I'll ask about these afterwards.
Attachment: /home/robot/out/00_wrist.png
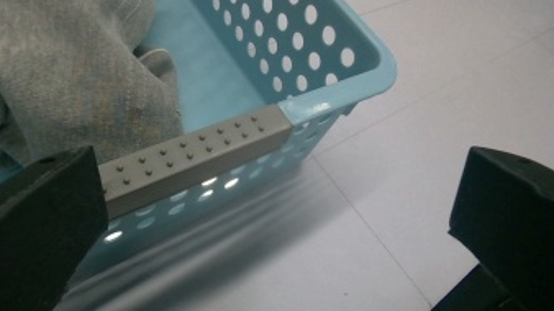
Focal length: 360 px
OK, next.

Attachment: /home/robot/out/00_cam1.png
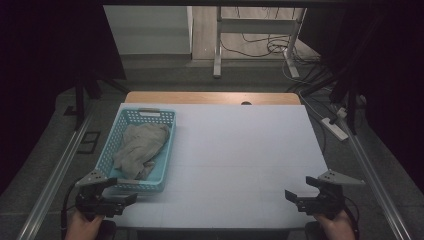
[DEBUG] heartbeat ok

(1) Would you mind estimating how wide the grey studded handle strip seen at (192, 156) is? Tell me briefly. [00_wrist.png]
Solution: It's about 0.015 metres across.
